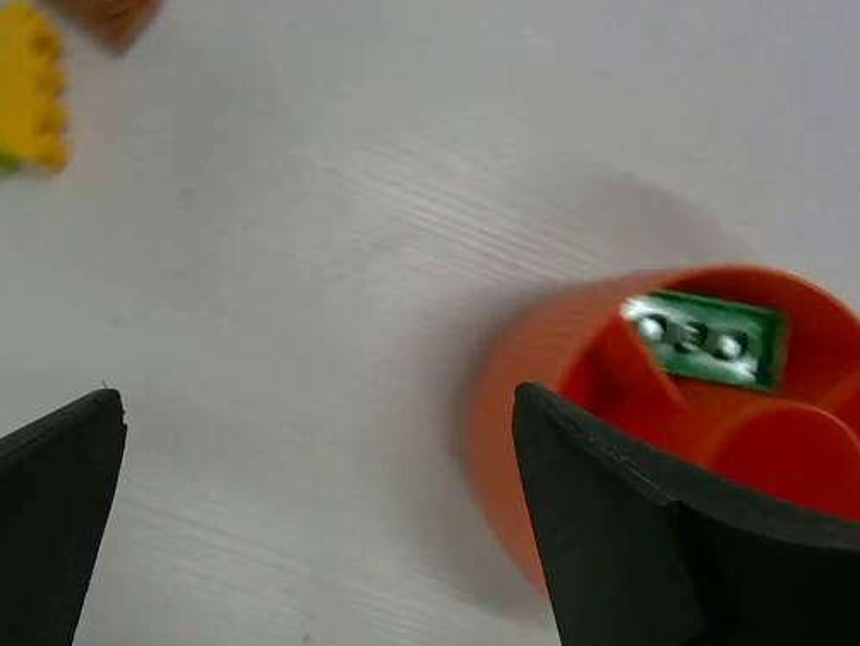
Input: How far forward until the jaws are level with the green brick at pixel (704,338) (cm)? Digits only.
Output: 7.9
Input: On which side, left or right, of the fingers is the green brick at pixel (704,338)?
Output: right
